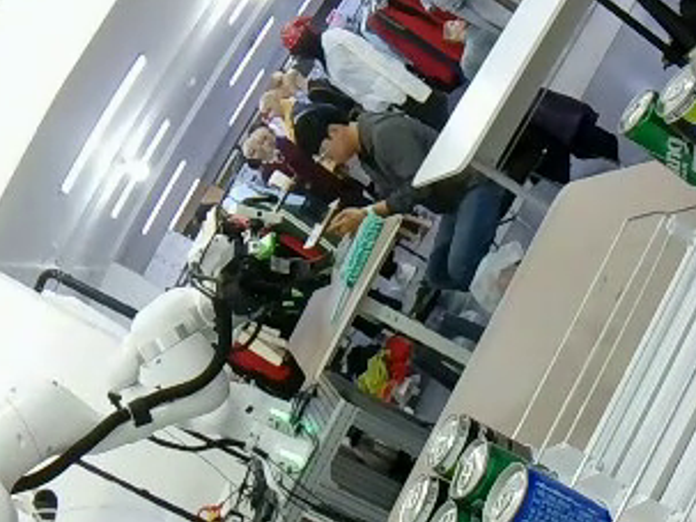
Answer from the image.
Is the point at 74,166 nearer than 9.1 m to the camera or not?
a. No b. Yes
b.
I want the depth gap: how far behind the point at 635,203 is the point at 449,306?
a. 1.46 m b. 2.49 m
b.
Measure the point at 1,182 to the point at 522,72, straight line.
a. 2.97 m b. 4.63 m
a.
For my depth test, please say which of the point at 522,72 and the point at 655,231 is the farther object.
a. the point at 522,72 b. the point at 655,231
a.
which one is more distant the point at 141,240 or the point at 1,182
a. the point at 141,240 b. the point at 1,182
a.
